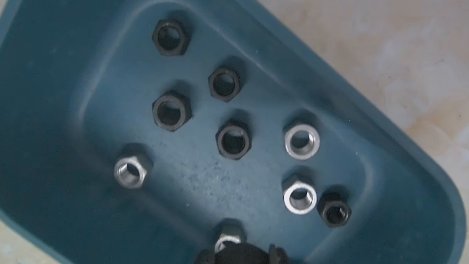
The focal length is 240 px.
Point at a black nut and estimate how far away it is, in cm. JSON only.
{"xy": [169, 36], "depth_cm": 16.3}
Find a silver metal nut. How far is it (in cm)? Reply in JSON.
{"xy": [299, 194], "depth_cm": 18.8}
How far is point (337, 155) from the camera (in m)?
0.181
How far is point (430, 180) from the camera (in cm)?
12.1
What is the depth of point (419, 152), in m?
0.113
